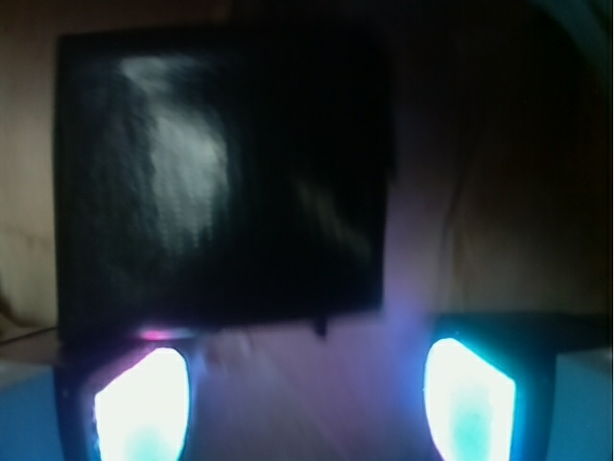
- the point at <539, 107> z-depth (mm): 80
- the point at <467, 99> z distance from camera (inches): 3
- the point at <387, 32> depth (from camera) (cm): 8
